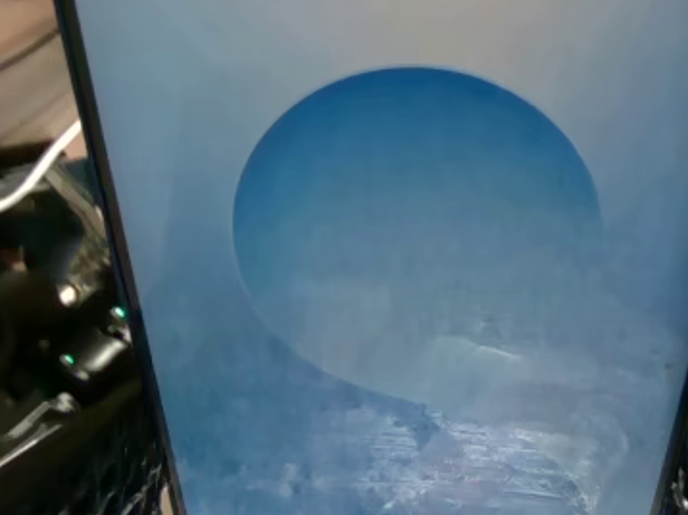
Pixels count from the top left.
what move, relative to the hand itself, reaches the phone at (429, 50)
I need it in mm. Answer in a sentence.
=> The end effector reaches the phone with its fingertips after moving 2 mm to the right, 56 mm up and 3 mm back.
